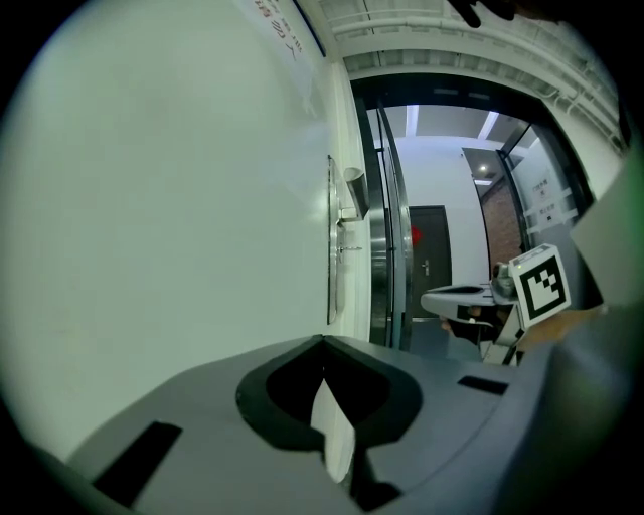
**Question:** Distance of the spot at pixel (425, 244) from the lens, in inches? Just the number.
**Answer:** 109

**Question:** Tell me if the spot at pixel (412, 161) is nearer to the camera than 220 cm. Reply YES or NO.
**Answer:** NO.

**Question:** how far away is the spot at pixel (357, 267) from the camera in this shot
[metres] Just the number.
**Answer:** 0.34

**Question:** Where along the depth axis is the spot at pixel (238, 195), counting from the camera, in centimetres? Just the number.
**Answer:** 10

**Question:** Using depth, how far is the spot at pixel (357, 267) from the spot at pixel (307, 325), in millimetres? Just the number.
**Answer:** 196

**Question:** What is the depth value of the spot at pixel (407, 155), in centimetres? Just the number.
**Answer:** 306

